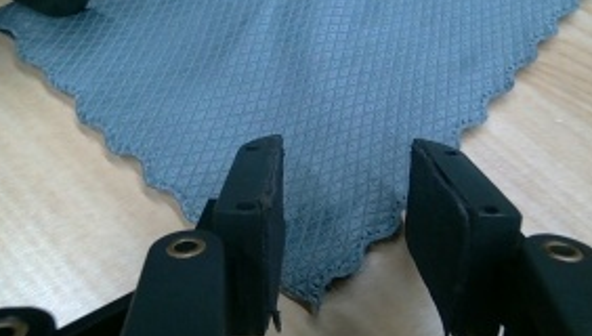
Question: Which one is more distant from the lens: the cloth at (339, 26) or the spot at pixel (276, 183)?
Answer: The cloth at (339, 26).

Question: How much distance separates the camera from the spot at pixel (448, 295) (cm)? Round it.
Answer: Approximately 8 centimetres.

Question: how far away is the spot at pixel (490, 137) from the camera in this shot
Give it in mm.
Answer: Approximately 124 millimetres.

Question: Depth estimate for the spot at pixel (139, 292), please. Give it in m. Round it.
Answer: Approximately 0.06 metres.

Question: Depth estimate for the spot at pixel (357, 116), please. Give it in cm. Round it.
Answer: Approximately 12 centimetres.

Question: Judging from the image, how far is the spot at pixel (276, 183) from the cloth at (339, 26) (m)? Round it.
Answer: Approximately 0.07 metres.

